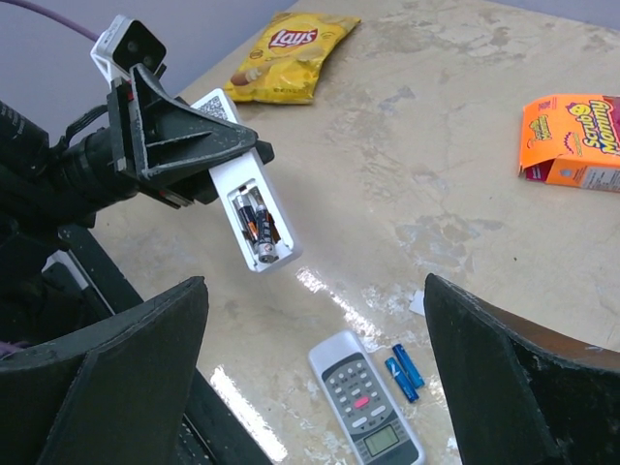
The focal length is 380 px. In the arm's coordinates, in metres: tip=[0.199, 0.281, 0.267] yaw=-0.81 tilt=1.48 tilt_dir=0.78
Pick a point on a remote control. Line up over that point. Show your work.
Remote control: pixel (382, 438)
Going straight down, the gripper lands at: (377, 403)
Offset right in the picture ~ 0.001 m
Offset up in the picture ~ -0.028 m
Picture right, in the arm's axes = (cos(yaw), sin(yaw)) = (cos(-0.81), sin(-0.81)) = (0.689, -0.724)
Picture up, in the arm's axes = (-sin(yaw), cos(yaw)) = (0.724, 0.689)
Move = offset right * picture right + offset up * picture up = 0.001 * (0.689, -0.724) + (-0.028) * (0.724, 0.689) = (-0.020, -0.020) m
Target = tip + move = (0.199, 0.281) + (-0.020, -0.020) = (0.179, 0.261) m
Length of the move = sqrt((-0.020)**2 + (-0.020)**2) = 0.028 m
Lined up before the move (within 0.02 m)? 0.028 >= 0.02, so no
